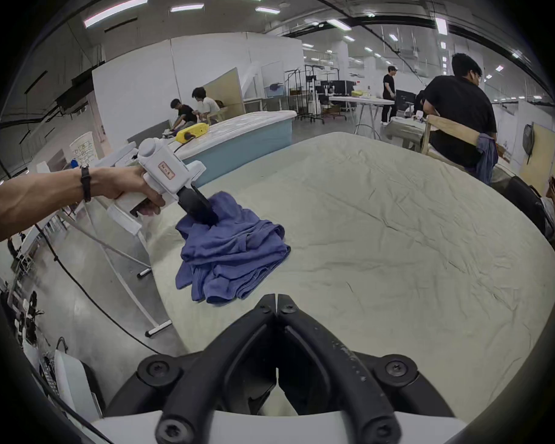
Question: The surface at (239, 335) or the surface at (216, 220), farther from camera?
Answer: the surface at (216, 220)

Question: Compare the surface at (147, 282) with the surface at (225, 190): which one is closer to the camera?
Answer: the surface at (225, 190)

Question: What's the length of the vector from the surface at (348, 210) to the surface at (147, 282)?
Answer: 47.1 inches

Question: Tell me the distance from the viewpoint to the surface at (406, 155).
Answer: 24.6 inches

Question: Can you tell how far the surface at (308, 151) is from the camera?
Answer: 28.0 inches

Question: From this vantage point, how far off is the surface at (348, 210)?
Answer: 15.6 inches

